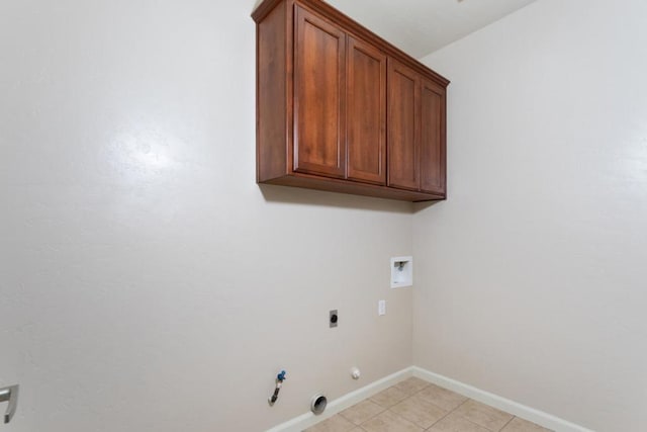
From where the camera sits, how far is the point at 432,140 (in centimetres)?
248

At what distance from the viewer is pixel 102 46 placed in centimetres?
140

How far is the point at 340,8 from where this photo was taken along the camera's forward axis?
2.17 metres

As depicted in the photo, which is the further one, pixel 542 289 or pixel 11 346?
pixel 542 289

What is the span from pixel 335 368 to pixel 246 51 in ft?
6.99

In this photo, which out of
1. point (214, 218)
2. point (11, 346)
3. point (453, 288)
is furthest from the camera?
point (453, 288)

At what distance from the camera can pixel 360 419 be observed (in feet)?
6.94

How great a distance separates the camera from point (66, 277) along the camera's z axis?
131 centimetres

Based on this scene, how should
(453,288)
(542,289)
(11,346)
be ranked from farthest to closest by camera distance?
(453,288)
(542,289)
(11,346)

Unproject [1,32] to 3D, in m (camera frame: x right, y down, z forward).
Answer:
(-1.22, -0.70, 1.20)

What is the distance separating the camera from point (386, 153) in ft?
6.92

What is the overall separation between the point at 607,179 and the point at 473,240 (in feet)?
2.85

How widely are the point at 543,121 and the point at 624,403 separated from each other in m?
1.73

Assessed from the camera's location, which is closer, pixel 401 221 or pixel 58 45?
pixel 58 45

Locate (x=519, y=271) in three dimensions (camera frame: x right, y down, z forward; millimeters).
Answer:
(1360, 386, 2199)

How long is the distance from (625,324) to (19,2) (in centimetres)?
329

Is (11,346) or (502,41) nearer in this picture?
(11,346)

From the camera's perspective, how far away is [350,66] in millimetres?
1901

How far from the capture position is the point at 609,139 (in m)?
1.86

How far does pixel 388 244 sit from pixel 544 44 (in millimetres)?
1744

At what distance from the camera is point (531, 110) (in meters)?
2.16

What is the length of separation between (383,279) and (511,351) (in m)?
1.00

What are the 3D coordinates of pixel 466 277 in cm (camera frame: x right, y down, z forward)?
(112, 48, 247)
